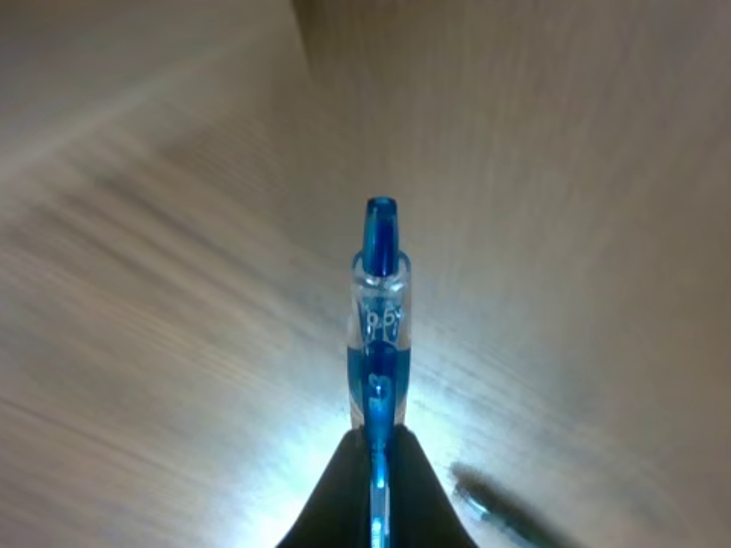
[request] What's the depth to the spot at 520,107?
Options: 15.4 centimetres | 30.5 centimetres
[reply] 15.4 centimetres
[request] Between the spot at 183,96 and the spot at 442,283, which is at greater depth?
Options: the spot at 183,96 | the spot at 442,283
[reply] the spot at 442,283
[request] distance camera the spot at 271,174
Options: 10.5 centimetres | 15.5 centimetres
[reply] 15.5 centimetres
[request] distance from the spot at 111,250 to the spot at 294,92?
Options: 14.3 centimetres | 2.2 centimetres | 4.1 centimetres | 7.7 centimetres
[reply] 7.7 centimetres
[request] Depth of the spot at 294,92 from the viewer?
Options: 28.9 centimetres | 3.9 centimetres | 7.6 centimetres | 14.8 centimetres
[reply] 14.8 centimetres
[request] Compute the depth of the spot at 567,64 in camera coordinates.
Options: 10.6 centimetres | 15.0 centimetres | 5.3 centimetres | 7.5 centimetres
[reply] 15.0 centimetres
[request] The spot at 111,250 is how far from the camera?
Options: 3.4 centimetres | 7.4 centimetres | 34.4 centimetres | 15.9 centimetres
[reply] 15.9 centimetres
